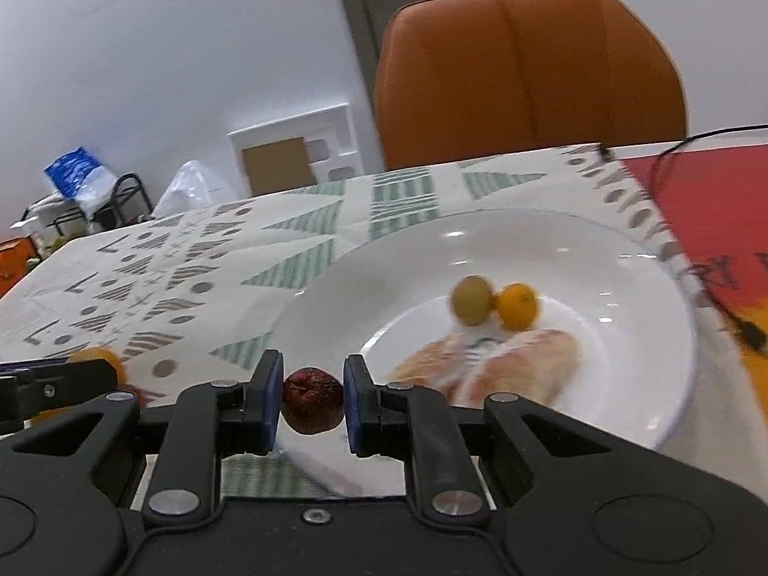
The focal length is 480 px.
| the green fruit at (472, 299) real width | 0.025 meters |
| front-most of the green fruit at (472, 299), the small dark red fruit at (313, 401) | the small dark red fruit |
| the small dark red fruit at (313, 401) → the green fruit at (472, 299) length | 0.149 meters |
